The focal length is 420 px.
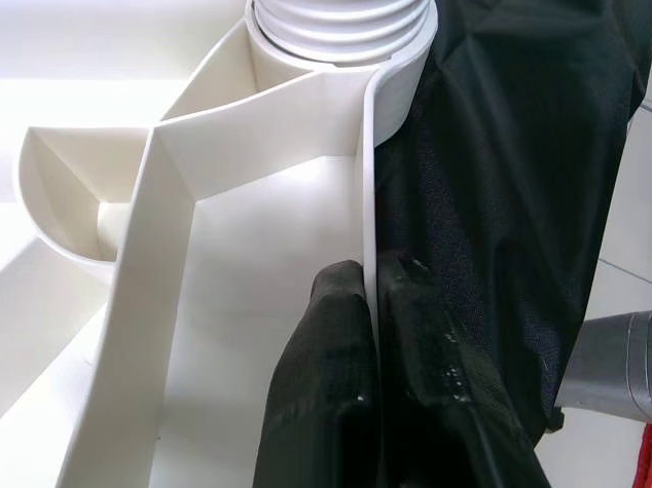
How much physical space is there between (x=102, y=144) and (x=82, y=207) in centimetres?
2.9

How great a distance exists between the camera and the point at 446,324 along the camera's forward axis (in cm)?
6.4

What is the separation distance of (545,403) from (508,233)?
0.187ft

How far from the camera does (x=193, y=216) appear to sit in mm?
159

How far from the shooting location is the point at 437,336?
0.062 meters

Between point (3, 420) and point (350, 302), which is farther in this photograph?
point (3, 420)

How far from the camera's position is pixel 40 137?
5.72 inches

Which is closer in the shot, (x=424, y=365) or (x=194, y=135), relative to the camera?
(x=424, y=365)

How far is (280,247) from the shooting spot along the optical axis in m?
0.149

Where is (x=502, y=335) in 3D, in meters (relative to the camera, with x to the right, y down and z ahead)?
(0.056, 0.029, 0.130)

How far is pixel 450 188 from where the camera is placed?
0.147 m

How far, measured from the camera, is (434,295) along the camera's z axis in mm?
71

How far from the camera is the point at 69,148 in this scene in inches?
5.87

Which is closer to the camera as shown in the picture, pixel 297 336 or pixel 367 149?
pixel 297 336

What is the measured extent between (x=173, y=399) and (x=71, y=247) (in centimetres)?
6.5

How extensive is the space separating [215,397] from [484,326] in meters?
0.086

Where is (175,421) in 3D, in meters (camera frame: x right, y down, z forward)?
(-0.046, 0.054, 0.125)

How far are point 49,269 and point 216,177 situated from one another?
0.208 feet

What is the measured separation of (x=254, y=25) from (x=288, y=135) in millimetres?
37

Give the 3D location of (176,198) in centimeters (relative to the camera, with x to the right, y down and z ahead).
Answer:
(-5.3, -1.6, 14.7)

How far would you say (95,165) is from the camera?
0.156 metres
